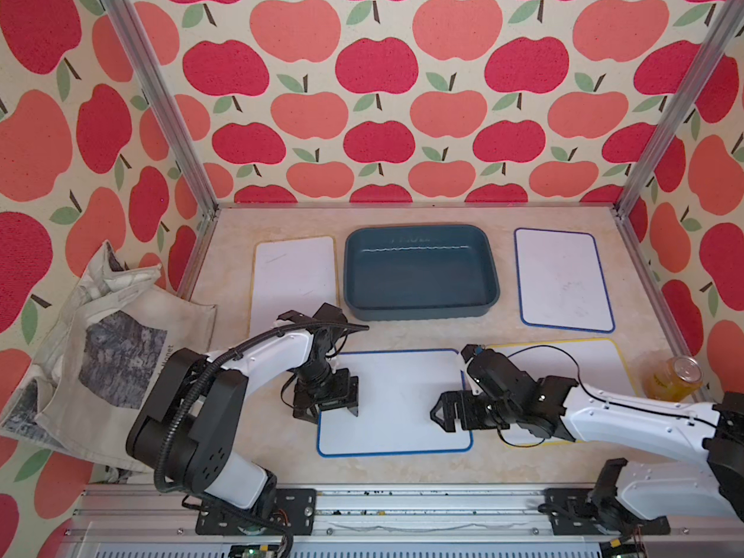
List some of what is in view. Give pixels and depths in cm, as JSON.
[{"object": "aluminium base rail", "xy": [100, 543], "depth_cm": 72.9}]
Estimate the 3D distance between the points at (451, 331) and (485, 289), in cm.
13.7
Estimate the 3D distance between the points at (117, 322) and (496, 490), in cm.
76.9
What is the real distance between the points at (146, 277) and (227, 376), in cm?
48.8
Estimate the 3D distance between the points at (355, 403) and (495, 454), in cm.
28.7
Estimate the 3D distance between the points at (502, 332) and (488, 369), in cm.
33.5
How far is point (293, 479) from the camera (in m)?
0.799
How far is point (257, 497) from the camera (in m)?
0.643
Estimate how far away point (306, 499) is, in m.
0.764
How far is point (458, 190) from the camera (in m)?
1.245
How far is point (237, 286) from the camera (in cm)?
106.4
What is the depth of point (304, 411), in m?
0.796
